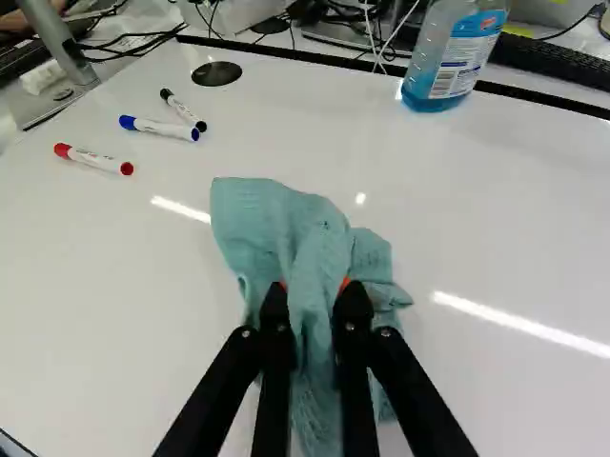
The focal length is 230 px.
- Let me know the depth of the spot at (98, 155). Use centimeters.
- Looks like 27.6 cm.
- How far does the spot at (337, 83) lie from the point of view of this shot? Use centimeters.
- The spot at (337, 83) sits about 39.0 cm away.
- Compare the depth of the spot at (453, 19) and the spot at (489, 102). Which is farther?
- My answer is the spot at (489, 102).
- Please tell me whether the spot at (566, 63) or the spot at (93, 440) is farther from the camera.
- The spot at (566, 63) is deeper.
- Could you estimate how far the spot at (236, 436) is from the camera? Use centimeters.
- I'd say 15.4 cm.
